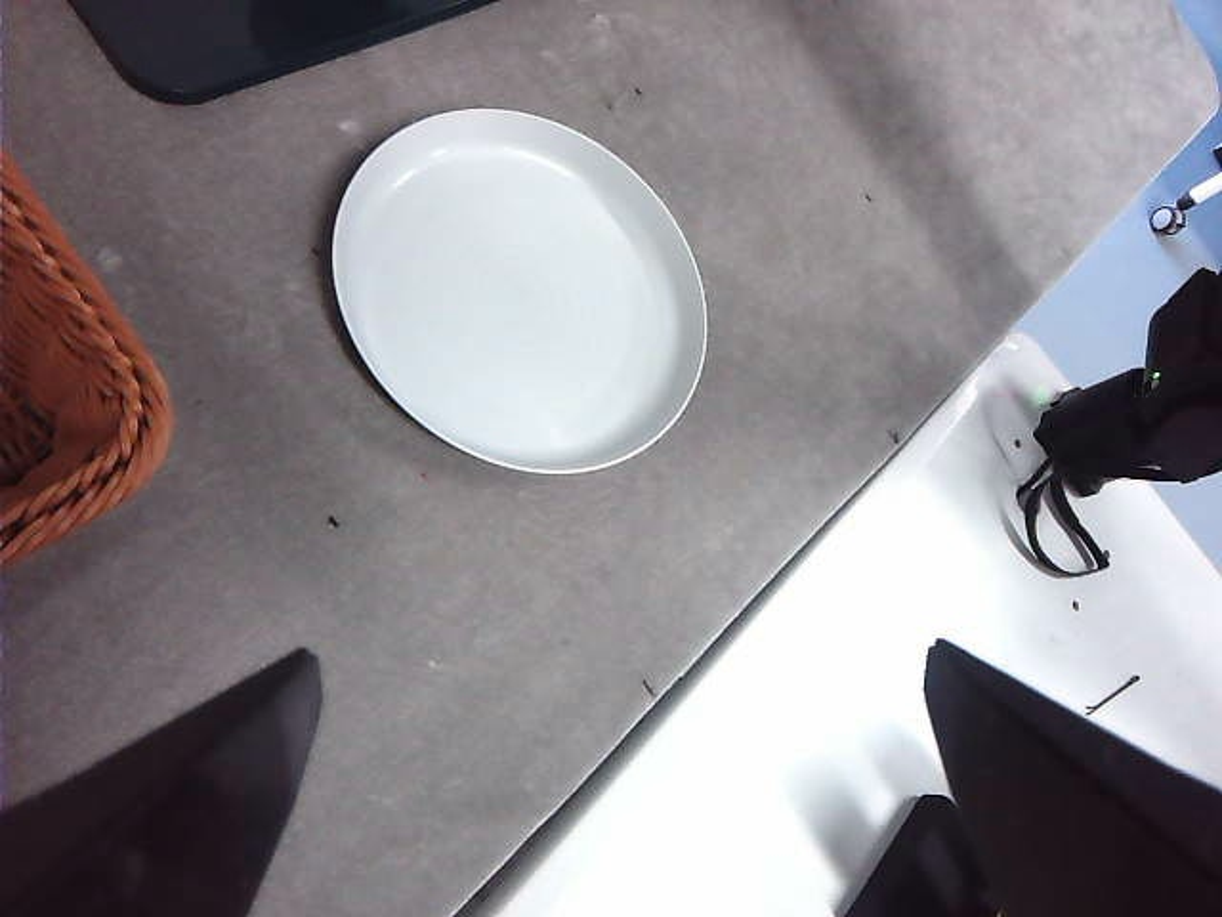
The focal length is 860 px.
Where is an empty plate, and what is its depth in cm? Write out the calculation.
Position in the image: (518, 287)
Edges: (376, 148), (662, 434)
Apparent size = √((662 − 376)² + (434 − 148)²) = 404 px
Real size ≈ 18.9 cm
Distance from the camera = focal length × real size ÷ apparent size = 860 × 18.9 ÷ 404 = 40.2 cm
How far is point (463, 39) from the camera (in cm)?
45.6
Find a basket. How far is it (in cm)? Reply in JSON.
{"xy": [67, 383], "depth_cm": 29.6}
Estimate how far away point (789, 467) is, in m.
0.472
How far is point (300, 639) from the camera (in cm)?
34.3
